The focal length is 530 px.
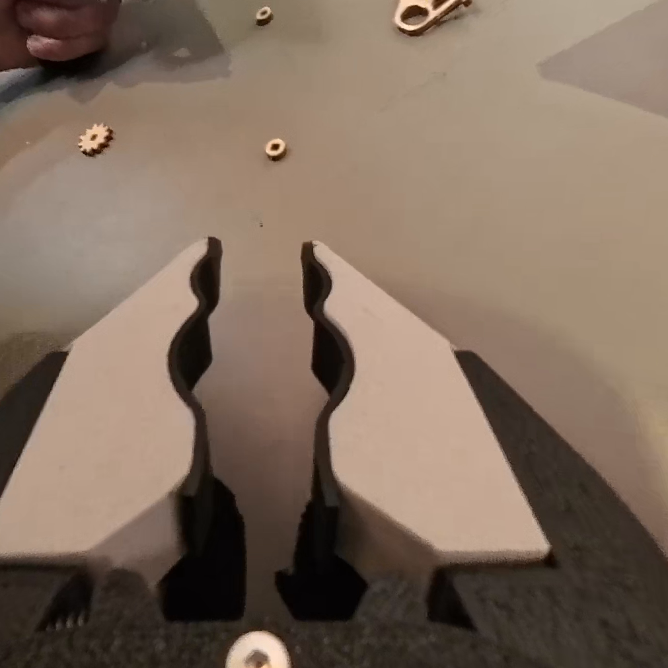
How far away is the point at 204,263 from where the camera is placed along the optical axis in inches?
4.71

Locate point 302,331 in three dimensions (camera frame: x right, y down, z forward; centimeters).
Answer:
(-1.3, -0.2, 19.0)

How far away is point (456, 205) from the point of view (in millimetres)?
193

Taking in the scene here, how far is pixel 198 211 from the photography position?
0.228m

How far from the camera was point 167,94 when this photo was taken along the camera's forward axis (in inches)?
10.60

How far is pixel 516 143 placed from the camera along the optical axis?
0.645 feet

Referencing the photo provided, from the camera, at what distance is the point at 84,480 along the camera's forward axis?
0.069 m

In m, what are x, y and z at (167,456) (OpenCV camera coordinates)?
(-0.024, 0.017, 0.074)

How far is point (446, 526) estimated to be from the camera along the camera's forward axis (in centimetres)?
7.0

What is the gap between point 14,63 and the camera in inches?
11.79

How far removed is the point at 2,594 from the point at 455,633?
4.8cm

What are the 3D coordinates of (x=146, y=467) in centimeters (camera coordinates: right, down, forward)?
(-2.6, 1.8, 7.2)

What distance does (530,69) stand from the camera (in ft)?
0.681
